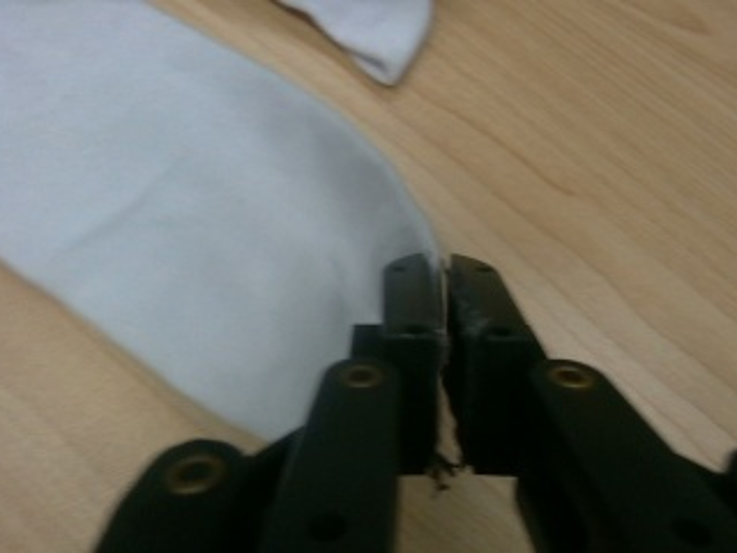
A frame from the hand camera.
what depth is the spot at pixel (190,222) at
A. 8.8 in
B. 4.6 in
B
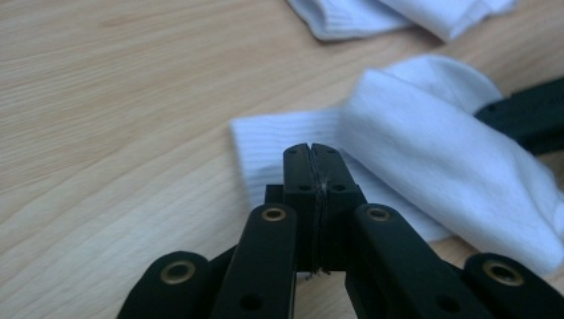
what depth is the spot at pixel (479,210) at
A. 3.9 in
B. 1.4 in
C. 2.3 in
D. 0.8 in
A
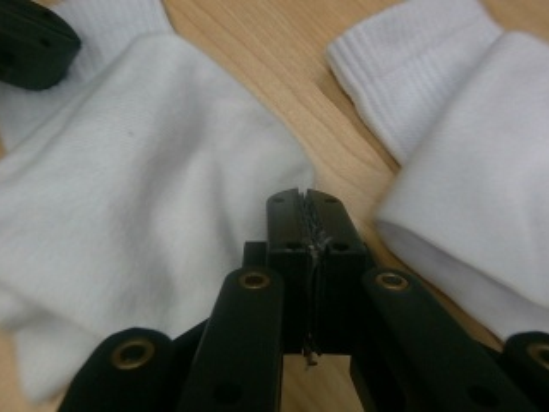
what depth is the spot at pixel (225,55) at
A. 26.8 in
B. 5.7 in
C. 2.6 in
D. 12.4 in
B
